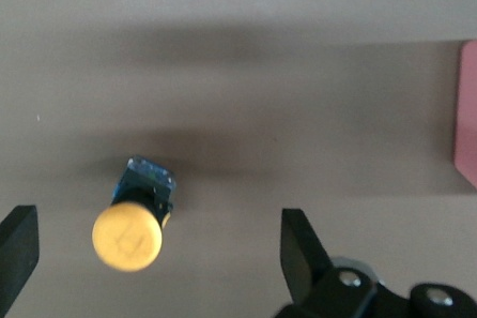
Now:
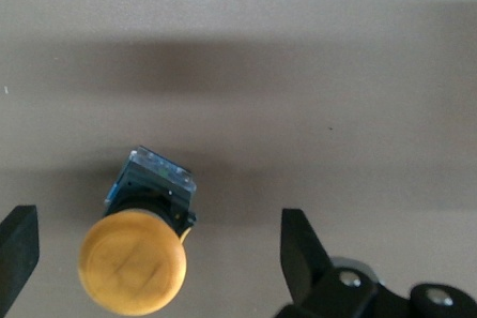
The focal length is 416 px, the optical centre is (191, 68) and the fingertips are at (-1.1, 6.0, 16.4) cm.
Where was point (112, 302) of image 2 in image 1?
[115, 261]
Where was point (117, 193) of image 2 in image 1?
[118, 190]
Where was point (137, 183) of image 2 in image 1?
[132, 184]
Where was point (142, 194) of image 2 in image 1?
[135, 191]
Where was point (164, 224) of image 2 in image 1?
[149, 212]
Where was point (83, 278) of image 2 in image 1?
[96, 247]
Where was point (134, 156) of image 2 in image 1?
[131, 164]
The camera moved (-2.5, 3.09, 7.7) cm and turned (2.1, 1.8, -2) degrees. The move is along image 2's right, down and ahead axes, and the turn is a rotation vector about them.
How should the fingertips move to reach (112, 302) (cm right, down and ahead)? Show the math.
In image 1: (115, 261)
Lens distortion: small
Without the rotation = (115, 261) rotated by (-2.1, -1.8, 2) degrees = (93, 278)
Shift in y = 278 − 302 = -24 px
Pixels from centre = 278 − 68 = 210 px
Depth = (focal length × move down − pixels from centre × move ahead) ÷ shift = (416 × 3.09 − 210 × 7.7) ÷ (-24) = (1285.44 − 1617) ÷ (-24) = -331.56 ÷ (-24) = 13.8 cm
Right of the camera = (x − centre x) × depth ÷ focal length = (112 − 191) × 13.8 ÷ 416 = -2.6 cm
Down from the camera = (y − centre y) × depth ÷ focal length = (302 − 68) × 13.8 ÷ 416 = 7.8 cm
Offset = (right, down, depth) − fingertips = (-2.6, 7.8, 13.8) − (-1.1, 6.0, 16.4) = (-1.5, 1.8, -2.6) cm
If I closed now, would that point be between the fingertips? maybe
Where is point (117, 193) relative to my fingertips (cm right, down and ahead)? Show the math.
In image 1: (118, 190)
Lens distortion: small
Without the rotation = (118, 190) rotated by (-2.1, -1.8, 2) degrees = (99, 205)
Shift in x = 99 − 117 = -18 px
Pixels from centre = 99 − 191 = -92 px
Depth = (focal length × move right − pixels from centre × move ahead) ÷ shift = (416 × (-2.5) − (-92) × 7.7) ÷ (-18) = (-1040 − (-708.4)) ÷ (-18) = -331.6 ÷ (-18) = 18.4 cm
Right of the camera = (x − centre x) × depth ÷ focal length = (117 − 191) × 18.4 ÷ 416 = -3.3 cm
Down from the camera = (y − centre y) × depth ÷ focal length = (193 − 68) × 18.4 ÷ 416 = 5.5 cm
Offset = (right, down, depth) − fingertips = (-3.3, 5.5, 18.4) − (-1.1, 6.0, 16.4) = (-2.2, -0.5, 2.0) cm
If I closed now, would that point be between the fingertips? no
